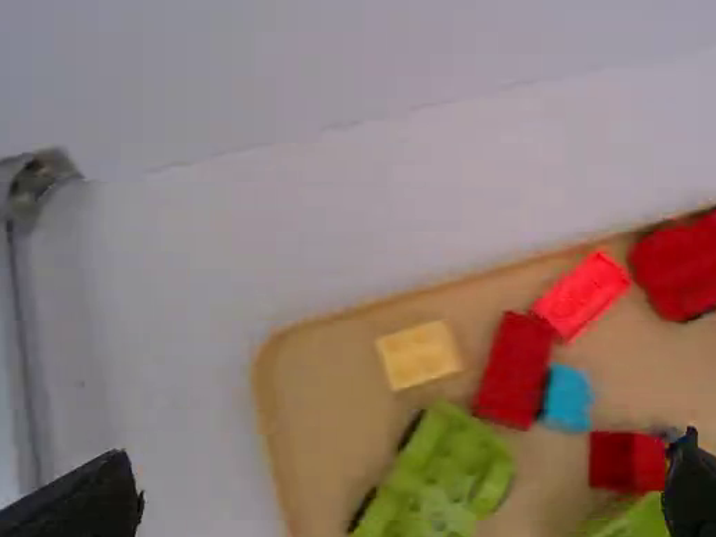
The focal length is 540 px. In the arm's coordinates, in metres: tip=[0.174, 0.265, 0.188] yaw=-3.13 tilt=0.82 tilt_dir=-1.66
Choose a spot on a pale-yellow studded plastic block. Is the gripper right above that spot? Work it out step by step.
Pale-yellow studded plastic block: at (419, 353)
Going straight down, the gripper lands at: (360, 484)
Gap right in the image: about 0.032 m
Gap up in the image: about 0.070 m
Image right, in the arm's axes = (cos(yaw), sin(yaw)) = (cos(-3.13), sin(-3.13)) = (-1.000, -0.012)
Image up, in the arm's axes = (-sin(yaw), cos(yaw)) = (0.012, -1.000)
Move = gap right * image right + gap up * image up = 0.032 * (-1.000, -0.012) + 0.070 * (0.012, -1.000) = (-0.031, -0.070) m
Goal = tip + move = (0.174, 0.265) + (-0.031, -0.070) = (0.143, 0.195) m
Distance to move = sqrt((-0.031)^2 + (-0.070)^2) = 0.077 m
Lined up (within 0.02 m)? 0.077 >= 0.02, so no
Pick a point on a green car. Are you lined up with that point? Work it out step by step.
Green car: at (450, 478)
Going straight down, the gripper lands at: (360, 484)
Gap right in the image: about 0.047 m
Gap up in the image: about 0.002 m
Image right, in the arm's axes = (cos(yaw), sin(yaw)) = (cos(-3.13), sin(-3.13)) = (-1.000, -0.012)
Image up, in the arm's axes = (-sin(yaw), cos(yaw)) = (0.012, -1.000)
Move = gap right * image right + gap up * image up = 0.047 * (-1.000, -0.012) + 0.002 * (0.012, -1.000) = (-0.047, -0.003) m
Goal = tip + move = (0.174, 0.265) + (-0.047, -0.003) = (0.127, 0.262) m
Distance to move = sqrt((-0.047)^2 + (-0.003)^2) = 0.047 m
Lined up (within 0.02 m)? 0.047 >= 0.02, so no
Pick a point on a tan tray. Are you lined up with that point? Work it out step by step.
Tan tray: at (333, 421)
Going straight down, the gripper lands at: (360, 484)
Gap right in the image: about -0.017 m
Gap up in the image: about 0.034 m
Image right, in the arm's axes = (cos(yaw), sin(yaw)) = (cos(-3.13), sin(-3.13)) = (-1.000, -0.012)
Image up, in the arm's axes = (-sin(yaw), cos(yaw)) = (0.012, -1.000)
Move = gap right * image right + gap up * image up = -0.017 * (-1.000, -0.012) + 0.034 * (0.012, -1.000) = (0.017, -0.034) m
Goal = tip + move = (0.174, 0.265) + (0.017, -0.034) = (0.191, 0.231) m
Distance to move = sqrt(0.017^2 + (-0.034)^2) = 0.038 m
Lined up (within 0.02 m)? 0.038 >= 0.02, so no
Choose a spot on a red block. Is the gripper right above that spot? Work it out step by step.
Red block: at (598, 282)
Going straight down, the gripper lands at: (360, 484)
Gap right in the image: about 0.146 m
Gap up in the image: about 0.118 m
Image right, in the arm's axes = (cos(yaw), sin(yaw)) = (cos(-3.13), sin(-3.13)) = (-1.000, -0.012)
Image up, in the arm's axes = (-sin(yaw), cos(yaw)) = (0.012, -1.000)
Move = gap right * image right + gap up * image up = 0.146 * (-1.000, -0.012) + 0.118 * (0.012, -1.000) = (-0.145, -0.120) m
Goal = tip + move = (0.174, 0.265) + (-0.145, -0.120) = (0.029, 0.145) m
Distance to move = sqrt((-0.145)^2 + (-0.120)^2) = 0.188 m
Lined up (within 0.02 m)? 0.188 >= 0.02, so no
